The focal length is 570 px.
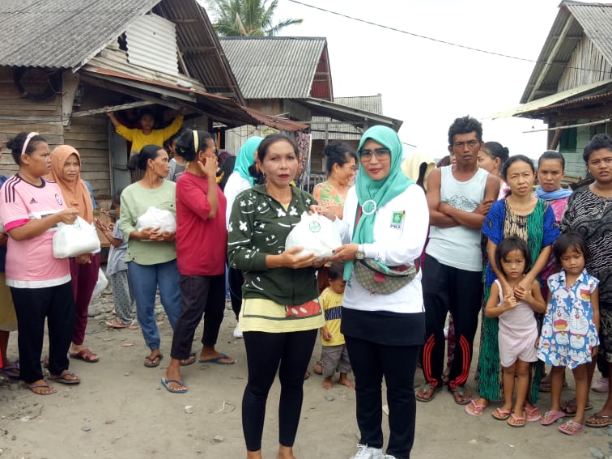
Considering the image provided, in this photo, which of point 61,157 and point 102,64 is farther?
point 102,64

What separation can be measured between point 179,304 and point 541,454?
9.70 feet

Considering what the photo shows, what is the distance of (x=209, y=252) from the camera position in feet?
14.4

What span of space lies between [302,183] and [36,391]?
35.3 feet

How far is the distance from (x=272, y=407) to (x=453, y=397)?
1328mm

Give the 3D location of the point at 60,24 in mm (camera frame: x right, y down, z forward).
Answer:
(-4281, -3575, 10109)

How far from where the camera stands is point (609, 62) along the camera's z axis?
1419 cm

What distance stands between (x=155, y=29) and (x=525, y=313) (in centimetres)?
1032

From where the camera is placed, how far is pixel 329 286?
15.1 feet

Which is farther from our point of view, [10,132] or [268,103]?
[268,103]

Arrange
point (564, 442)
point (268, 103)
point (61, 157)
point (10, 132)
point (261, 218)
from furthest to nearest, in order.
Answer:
point (268, 103) → point (10, 132) → point (61, 157) → point (564, 442) → point (261, 218)

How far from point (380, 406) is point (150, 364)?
2378mm

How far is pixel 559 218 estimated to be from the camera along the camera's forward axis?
401 centimetres

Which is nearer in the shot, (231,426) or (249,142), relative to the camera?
(231,426)

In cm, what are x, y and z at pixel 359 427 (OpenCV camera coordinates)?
(31, 117, 339)

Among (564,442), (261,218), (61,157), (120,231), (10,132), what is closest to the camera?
(261,218)

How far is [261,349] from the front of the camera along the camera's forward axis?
2852mm

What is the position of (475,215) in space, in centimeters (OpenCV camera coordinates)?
(117, -10, 393)

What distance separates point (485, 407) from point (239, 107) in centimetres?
790

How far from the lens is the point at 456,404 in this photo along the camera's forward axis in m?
4.11

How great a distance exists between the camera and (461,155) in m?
3.96

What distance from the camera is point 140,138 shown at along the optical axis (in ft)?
34.0

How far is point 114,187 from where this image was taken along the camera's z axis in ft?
35.6
